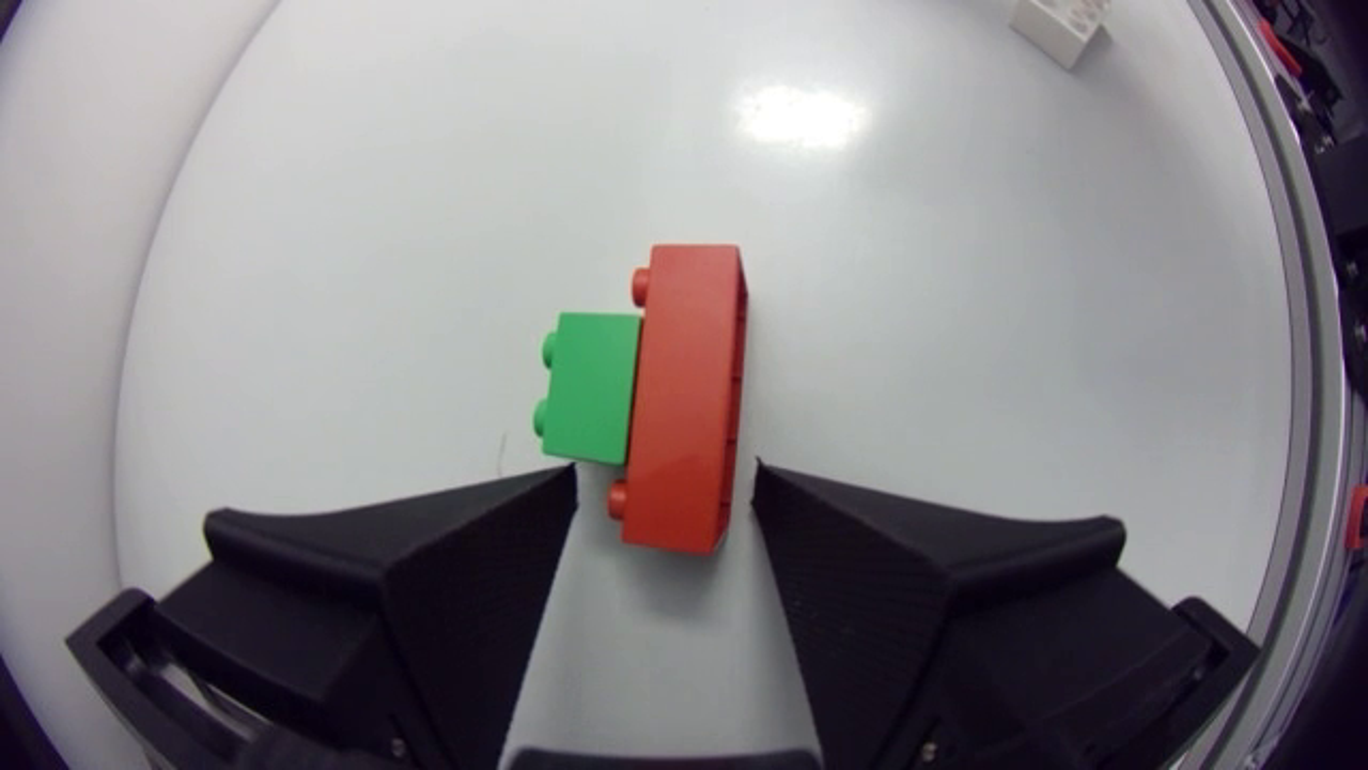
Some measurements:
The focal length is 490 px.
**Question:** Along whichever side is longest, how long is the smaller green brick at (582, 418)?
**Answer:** 1.2 inches

